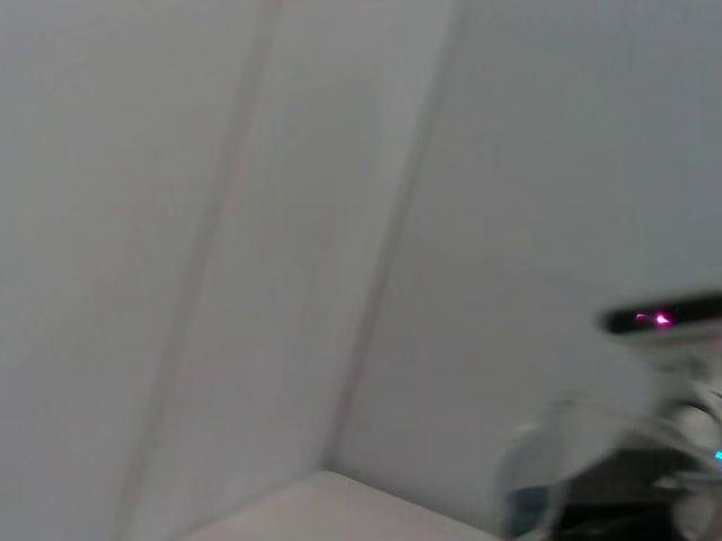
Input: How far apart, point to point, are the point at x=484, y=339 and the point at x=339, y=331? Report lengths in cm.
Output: 19.3
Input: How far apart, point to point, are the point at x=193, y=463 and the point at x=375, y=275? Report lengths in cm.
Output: 32.0
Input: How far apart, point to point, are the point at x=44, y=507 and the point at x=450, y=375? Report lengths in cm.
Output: 51.9
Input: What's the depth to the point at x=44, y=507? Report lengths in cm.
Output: 43.2
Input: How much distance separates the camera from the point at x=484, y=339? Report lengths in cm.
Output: 83.5
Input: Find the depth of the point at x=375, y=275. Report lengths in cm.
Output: 80.2
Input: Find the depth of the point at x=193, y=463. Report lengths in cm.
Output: 57.0
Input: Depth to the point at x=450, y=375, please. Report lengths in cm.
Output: 84.6
